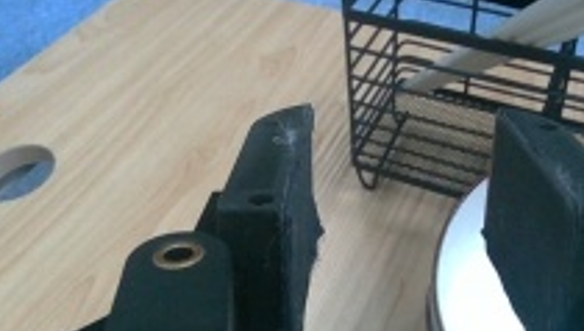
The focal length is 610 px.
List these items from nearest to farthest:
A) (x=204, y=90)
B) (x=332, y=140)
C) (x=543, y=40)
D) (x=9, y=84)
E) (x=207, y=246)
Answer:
(x=207, y=246)
(x=543, y=40)
(x=332, y=140)
(x=204, y=90)
(x=9, y=84)

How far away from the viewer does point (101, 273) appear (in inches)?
13.57

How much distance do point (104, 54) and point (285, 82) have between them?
15.3cm

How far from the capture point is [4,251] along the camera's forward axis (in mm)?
364

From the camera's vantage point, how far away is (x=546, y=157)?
85mm

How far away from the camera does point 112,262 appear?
1.148 feet

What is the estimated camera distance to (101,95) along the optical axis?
1.492ft

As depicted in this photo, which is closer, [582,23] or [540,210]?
[540,210]

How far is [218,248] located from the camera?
74 mm

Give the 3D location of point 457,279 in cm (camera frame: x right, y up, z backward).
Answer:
(5.9, -4.0, -21.0)

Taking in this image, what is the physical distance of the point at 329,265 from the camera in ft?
1.089

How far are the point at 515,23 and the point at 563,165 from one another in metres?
0.165

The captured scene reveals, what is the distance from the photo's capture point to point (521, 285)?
88 mm

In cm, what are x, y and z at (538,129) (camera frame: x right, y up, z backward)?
(4.0, 0.6, -9.4)

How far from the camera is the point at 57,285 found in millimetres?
343

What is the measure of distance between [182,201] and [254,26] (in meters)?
0.185

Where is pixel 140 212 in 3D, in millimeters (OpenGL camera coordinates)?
(-89, -28, -372)

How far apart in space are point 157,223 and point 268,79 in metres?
0.142

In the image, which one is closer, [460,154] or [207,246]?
[207,246]

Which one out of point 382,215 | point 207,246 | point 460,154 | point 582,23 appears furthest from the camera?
point 460,154

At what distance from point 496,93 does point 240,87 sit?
18.3cm

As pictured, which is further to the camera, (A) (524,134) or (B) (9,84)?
(B) (9,84)

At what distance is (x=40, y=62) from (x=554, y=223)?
1.585ft
